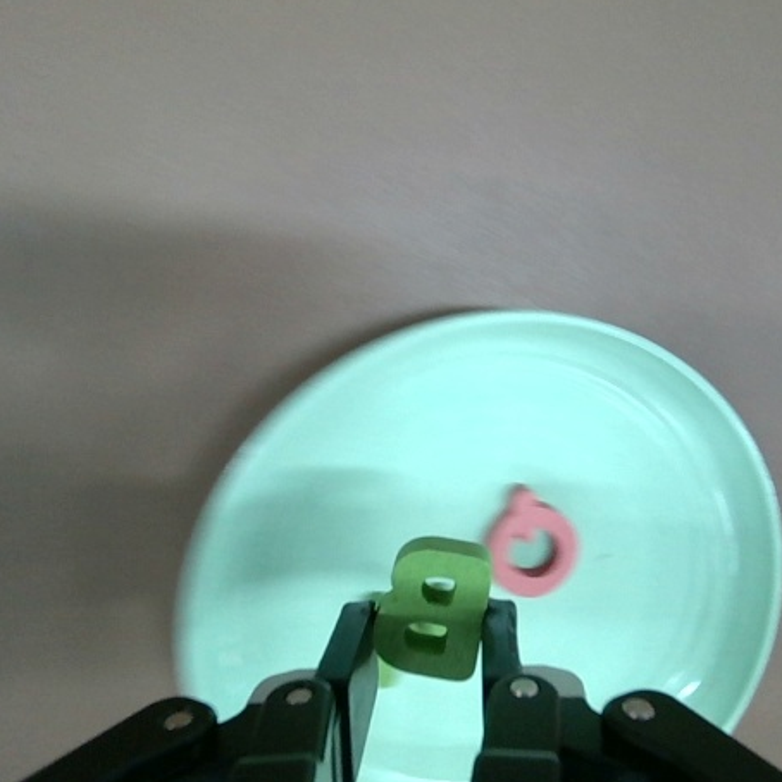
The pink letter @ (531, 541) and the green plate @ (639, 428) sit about 5 cm from each other.
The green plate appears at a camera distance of 23 cm.
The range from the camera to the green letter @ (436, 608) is 15 cm.
